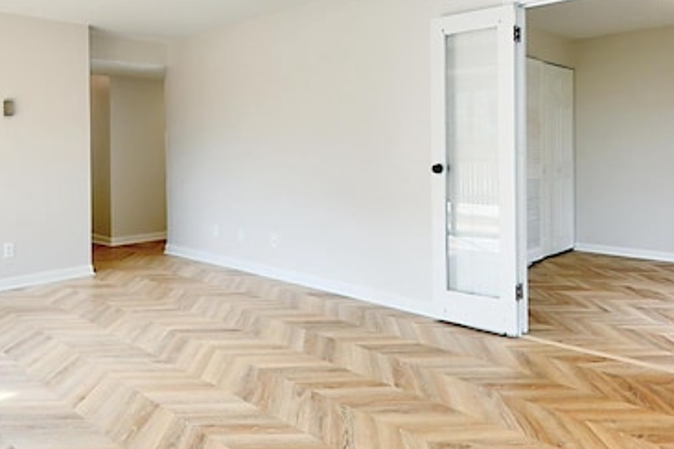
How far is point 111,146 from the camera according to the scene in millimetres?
7599

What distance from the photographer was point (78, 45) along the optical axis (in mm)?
5552

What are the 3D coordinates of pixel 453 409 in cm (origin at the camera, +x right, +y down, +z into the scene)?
(54, 84, 270)

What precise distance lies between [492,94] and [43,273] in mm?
4315

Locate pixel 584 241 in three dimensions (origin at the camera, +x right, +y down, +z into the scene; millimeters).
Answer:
(2957, 200, 6903)

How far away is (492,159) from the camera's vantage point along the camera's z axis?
12.3 feet

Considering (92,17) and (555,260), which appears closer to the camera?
(92,17)

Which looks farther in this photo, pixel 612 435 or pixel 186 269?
pixel 186 269

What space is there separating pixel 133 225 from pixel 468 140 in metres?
5.45

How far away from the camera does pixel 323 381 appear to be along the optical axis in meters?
3.08

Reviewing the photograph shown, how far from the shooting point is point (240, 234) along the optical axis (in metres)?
5.94

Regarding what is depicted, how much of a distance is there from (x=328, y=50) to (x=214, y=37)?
176 cm

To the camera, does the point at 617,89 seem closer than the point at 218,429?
No

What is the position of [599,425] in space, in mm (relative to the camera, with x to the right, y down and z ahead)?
(1117, 851, 2506)

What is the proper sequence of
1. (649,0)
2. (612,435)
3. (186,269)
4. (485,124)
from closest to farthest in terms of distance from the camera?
(612,435)
(485,124)
(649,0)
(186,269)

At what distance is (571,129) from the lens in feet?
22.4

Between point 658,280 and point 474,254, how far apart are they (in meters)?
2.42

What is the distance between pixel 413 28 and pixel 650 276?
3331 millimetres

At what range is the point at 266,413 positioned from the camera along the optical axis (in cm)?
272

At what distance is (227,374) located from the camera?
3188 millimetres

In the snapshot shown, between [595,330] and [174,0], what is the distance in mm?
4080

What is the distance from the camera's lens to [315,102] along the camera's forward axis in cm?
498

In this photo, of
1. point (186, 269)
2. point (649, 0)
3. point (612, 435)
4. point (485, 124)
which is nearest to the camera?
point (612, 435)
